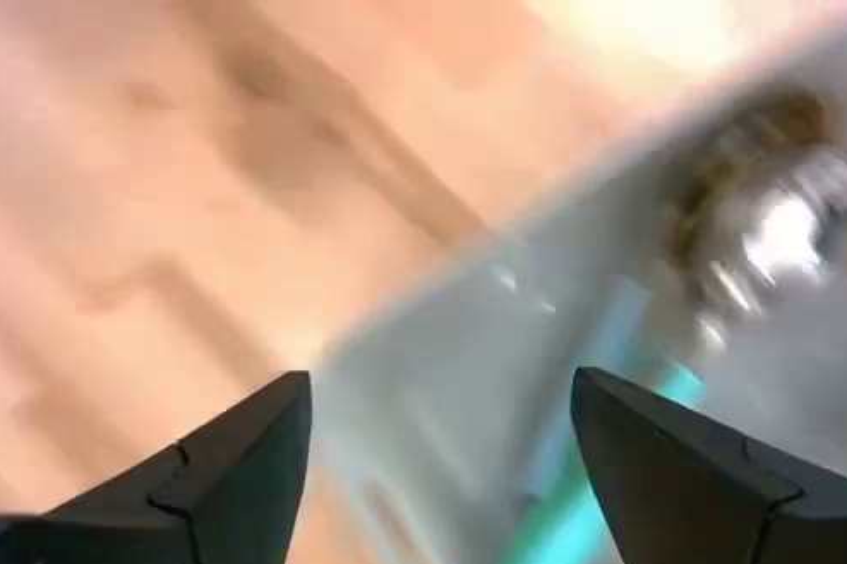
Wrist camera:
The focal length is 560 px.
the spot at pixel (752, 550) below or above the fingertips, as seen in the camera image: Below.
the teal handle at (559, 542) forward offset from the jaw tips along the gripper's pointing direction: 5.7 cm.
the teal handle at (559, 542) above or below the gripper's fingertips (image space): Below.
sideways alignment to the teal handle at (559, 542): 4.5 cm right.
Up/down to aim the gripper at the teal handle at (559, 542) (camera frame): Down.
